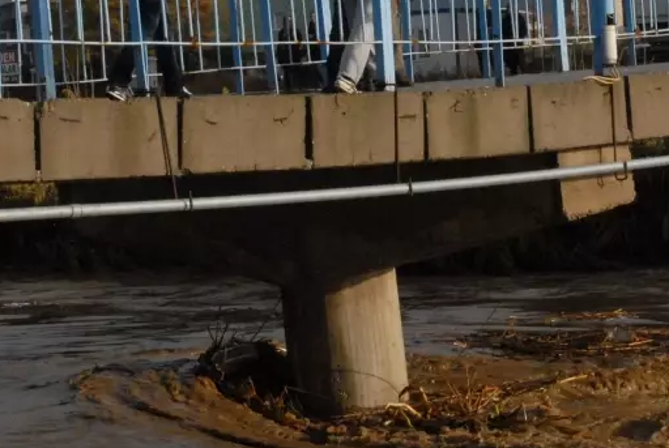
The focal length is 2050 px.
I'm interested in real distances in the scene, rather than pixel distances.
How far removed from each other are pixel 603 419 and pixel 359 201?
1.80m

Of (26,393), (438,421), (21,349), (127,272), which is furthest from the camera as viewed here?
(127,272)

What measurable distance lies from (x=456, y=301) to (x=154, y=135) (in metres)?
10.0

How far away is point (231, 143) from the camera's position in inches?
382

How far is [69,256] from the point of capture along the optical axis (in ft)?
75.1

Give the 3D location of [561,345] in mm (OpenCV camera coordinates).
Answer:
(1706, 914, 15501)

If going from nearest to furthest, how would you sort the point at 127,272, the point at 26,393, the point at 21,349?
the point at 26,393 < the point at 21,349 < the point at 127,272

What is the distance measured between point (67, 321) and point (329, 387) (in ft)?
21.9

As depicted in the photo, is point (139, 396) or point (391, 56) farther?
point (139, 396)

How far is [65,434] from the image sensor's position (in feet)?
39.6

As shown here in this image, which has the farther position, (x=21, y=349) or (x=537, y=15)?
(x=21, y=349)

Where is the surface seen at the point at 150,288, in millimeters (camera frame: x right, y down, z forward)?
(-1874, 652, 21014)

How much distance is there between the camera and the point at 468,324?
17.2 m

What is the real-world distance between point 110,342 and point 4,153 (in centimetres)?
812

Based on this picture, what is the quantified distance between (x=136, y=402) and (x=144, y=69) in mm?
3603

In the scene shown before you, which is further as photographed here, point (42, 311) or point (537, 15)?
point (42, 311)

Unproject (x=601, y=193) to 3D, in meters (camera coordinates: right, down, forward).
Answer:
(1.56, -0.18, 11.97)

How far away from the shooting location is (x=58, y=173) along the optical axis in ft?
29.0

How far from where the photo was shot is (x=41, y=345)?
54.5 ft

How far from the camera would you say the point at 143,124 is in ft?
30.4

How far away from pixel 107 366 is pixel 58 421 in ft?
6.68

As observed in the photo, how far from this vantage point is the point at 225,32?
1166cm

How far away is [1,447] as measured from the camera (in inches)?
463
